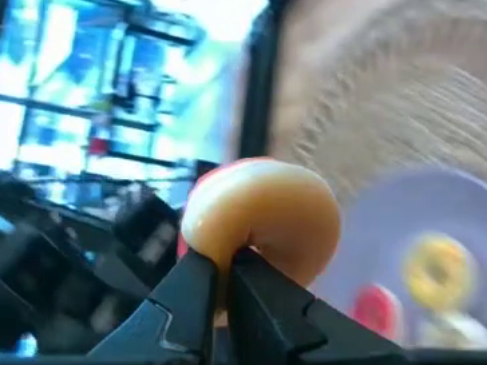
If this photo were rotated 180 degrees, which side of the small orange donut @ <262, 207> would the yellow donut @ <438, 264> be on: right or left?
left

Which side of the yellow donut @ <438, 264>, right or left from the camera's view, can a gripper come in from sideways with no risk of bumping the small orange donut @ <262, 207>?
right

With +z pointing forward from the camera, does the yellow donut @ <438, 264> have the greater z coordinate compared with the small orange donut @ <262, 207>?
yes

